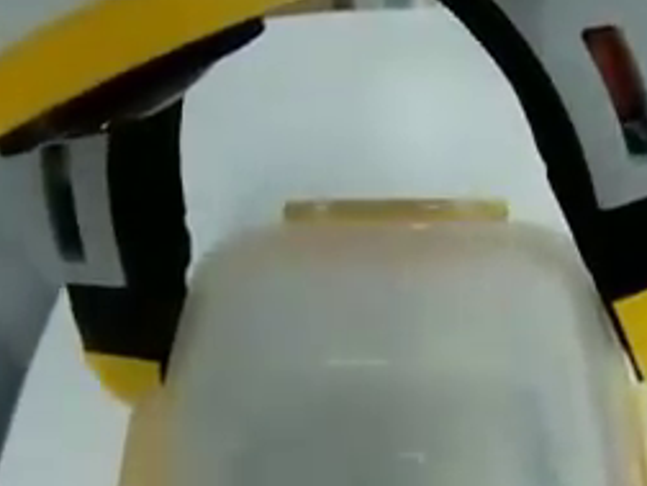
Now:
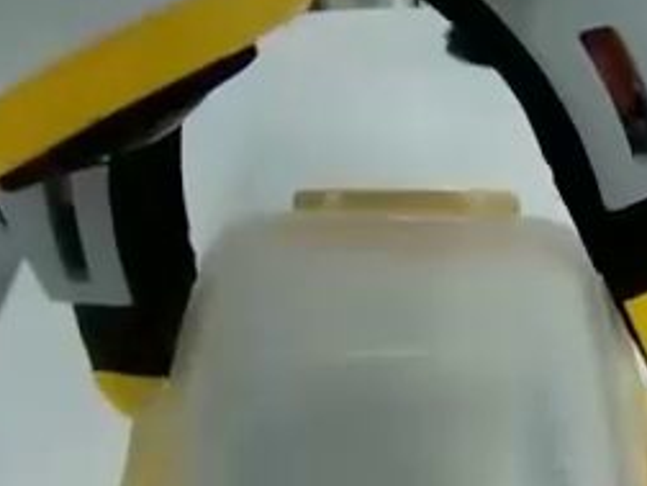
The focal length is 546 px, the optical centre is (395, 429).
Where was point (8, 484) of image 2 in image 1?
[92, 414]
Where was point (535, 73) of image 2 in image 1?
on the gripper
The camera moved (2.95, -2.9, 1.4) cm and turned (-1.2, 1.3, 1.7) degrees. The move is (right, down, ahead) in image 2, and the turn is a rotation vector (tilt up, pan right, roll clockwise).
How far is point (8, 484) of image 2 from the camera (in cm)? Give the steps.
In image 1: (92, 414)
Lens distortion: too large to triangulate
Depth by eye: about 18.1 cm
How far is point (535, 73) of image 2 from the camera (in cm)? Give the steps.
In image 1: it moves with the camera, so can't triangulate
Depth by eye: about 6.2 cm
